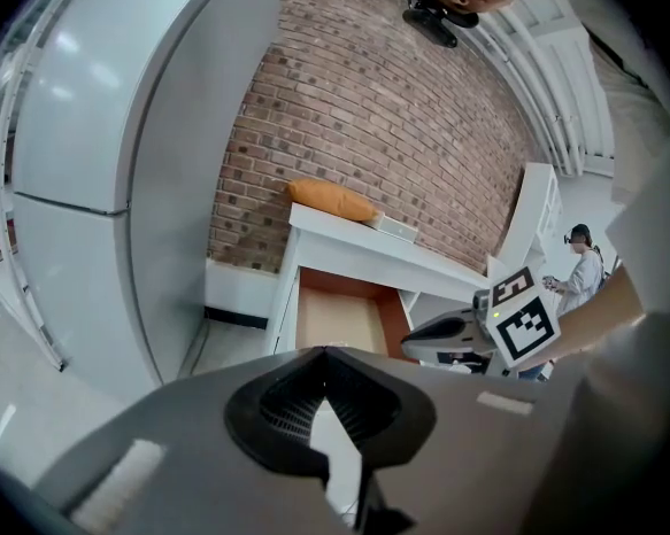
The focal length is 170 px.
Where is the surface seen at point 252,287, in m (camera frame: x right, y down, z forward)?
(-0.431, 0.107, 0.851)

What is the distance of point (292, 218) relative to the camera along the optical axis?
24.6 centimetres

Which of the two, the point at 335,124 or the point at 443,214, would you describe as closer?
the point at 335,124

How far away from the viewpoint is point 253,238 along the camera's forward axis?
78.9 cm

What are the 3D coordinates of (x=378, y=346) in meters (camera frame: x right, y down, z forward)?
(0.120, 0.215, 0.447)

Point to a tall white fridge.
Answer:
(112, 145)

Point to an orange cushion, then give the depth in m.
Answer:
(329, 199), 0.648 m

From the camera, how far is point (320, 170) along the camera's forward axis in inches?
29.22

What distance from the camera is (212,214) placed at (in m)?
0.688

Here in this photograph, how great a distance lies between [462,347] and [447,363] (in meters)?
0.034

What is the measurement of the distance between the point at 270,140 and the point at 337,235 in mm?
691

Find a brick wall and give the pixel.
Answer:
[422,110]

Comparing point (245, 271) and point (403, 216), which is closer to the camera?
point (245, 271)

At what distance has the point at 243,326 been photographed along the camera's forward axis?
90.0 centimetres

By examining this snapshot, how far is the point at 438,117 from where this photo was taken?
75.3 centimetres

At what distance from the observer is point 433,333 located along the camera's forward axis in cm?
23.4

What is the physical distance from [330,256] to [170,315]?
22.04 inches

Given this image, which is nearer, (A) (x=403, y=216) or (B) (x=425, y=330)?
(B) (x=425, y=330)

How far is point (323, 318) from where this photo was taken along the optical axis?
0.436 meters

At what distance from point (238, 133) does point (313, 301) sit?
0.774 m
